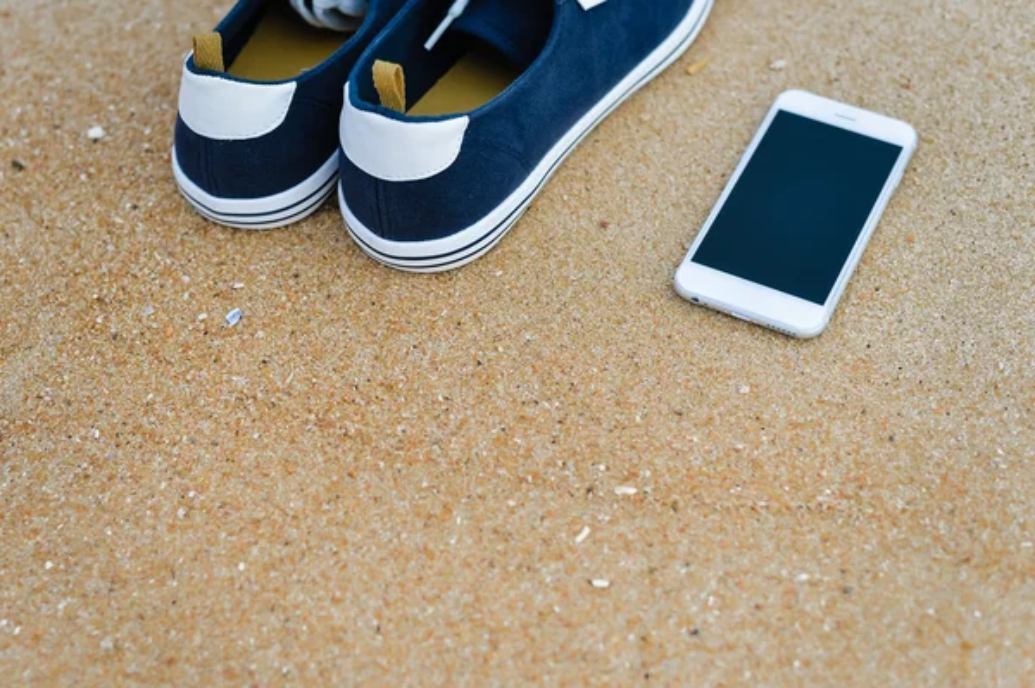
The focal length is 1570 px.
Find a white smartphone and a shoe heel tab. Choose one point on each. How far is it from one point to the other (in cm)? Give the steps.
White smartphone: at (797, 214), depth ≈ 72.8 cm
Shoe heel tab: at (399, 142), depth ≈ 68.4 cm
Offset across the image ≈ 18.4 cm
Depth offset = 72.8 - 68.4 = 4.4 cm
Total distance = √(offset across the image² + depth offset²) = √(18.4² + 4.4²) = 18.9 cm
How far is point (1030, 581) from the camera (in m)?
0.644
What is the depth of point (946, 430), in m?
0.682
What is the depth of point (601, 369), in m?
0.707
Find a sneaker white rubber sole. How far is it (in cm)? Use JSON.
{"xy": [264, 206], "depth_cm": 74.0}
